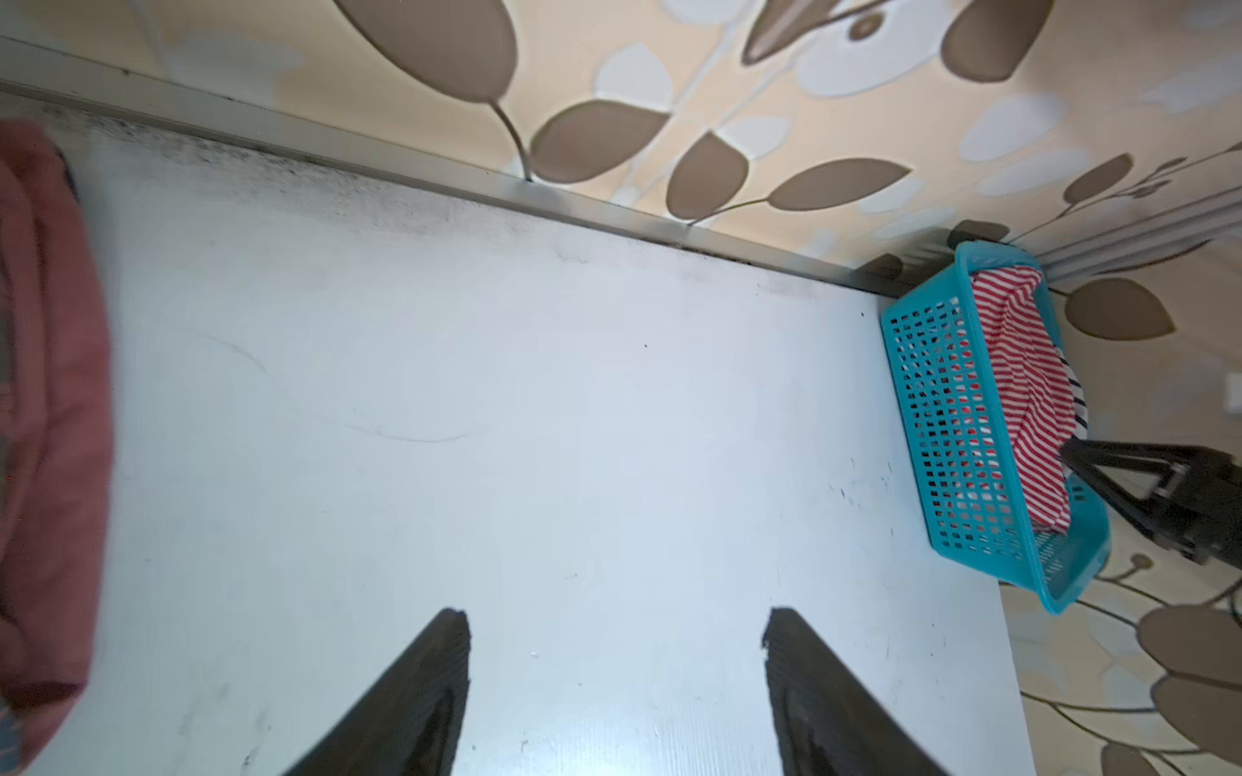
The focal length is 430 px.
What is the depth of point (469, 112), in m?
0.266
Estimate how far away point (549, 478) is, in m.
0.282
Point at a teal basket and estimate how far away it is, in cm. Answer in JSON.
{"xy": [977, 515], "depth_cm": 45.4}
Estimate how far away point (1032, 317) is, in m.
0.535
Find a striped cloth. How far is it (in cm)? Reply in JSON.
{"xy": [1032, 381], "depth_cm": 52.0}
